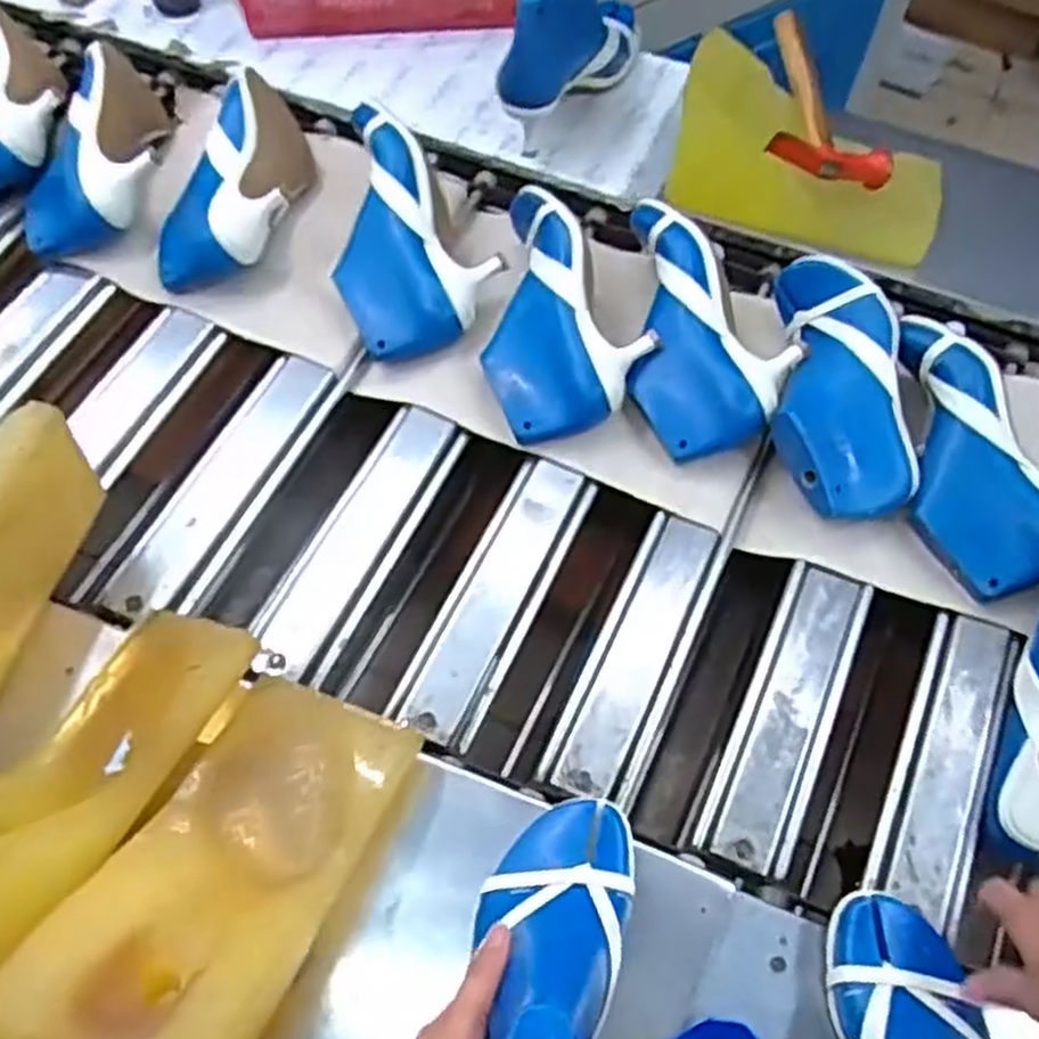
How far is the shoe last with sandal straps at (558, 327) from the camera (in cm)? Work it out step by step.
Edge pixels: (535, 185), (535, 444)
Physical span ≈ 24.1 cm
Span in pixels = 444 − 185 = 259 px
Focal length ≈ 890 px
Distance from the camera = focal length × physical span ÷ span in pixels = 890 × 24.1 ÷ 259 = 82.8 cm
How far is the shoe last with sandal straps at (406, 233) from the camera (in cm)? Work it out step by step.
Edge pixels: (354, 111), (482, 284)
Physical span ≈ 20.7 cm
Span in pixels = √((482 − 354)² + (284 − 111)²) = 215 px
Distance from the camera = focal length × physical span ÷ span in pixels = 890 × 20.7 ÷ 215 = 85.7 cm
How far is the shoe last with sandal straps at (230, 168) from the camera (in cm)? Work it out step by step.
Edge pixels: (263, 78), (167, 290)
Physical span ≈ 23.1 cm
Span in pixels = √((263 − 167)² + (290 − 78)²) = 233 px
Distance from the camera = focal length × physical span ÷ span in pixels = 890 × 23.1 ÷ 233 = 88.2 cm
